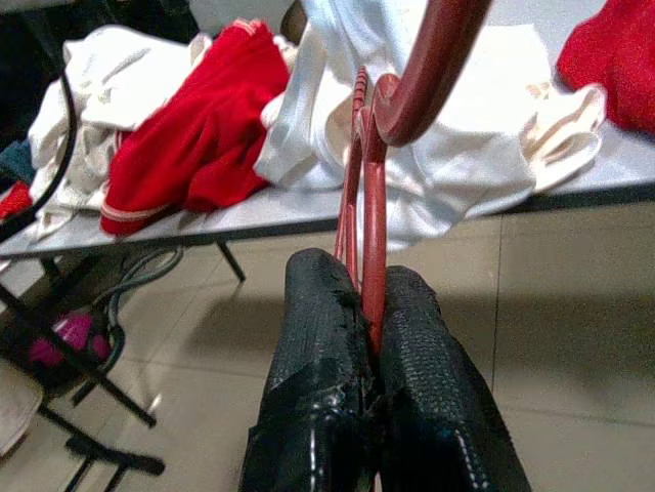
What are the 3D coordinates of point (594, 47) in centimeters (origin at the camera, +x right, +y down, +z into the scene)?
(21.5, -16.0, 34.0)

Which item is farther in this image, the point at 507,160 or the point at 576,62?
the point at 576,62

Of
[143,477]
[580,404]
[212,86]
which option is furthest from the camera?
[143,477]

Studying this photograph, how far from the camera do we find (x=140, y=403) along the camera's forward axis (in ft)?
4.18

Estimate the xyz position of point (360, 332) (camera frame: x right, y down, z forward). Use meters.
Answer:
(0.005, 0.014, 0.065)

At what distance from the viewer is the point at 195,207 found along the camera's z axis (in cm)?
42.5

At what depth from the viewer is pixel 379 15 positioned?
0.26 meters

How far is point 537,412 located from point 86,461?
44.63 inches

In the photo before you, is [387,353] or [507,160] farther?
[507,160]

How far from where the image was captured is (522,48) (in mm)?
308

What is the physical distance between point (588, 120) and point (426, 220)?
131 millimetres

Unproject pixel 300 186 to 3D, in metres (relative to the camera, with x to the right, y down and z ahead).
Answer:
(-0.027, -0.052, 0.379)

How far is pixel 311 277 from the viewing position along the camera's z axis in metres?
0.08

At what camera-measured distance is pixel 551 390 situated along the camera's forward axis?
84.8 centimetres

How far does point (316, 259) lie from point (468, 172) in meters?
0.20

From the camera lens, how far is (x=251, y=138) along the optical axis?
462 millimetres

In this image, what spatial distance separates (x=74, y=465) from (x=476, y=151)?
54.33 inches

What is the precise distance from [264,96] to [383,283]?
457mm

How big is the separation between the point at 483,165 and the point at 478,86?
6.4 cm

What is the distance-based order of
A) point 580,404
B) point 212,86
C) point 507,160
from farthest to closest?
point 580,404
point 212,86
point 507,160

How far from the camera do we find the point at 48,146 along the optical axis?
531 millimetres

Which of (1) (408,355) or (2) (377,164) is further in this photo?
(2) (377,164)

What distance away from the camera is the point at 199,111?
1.485ft
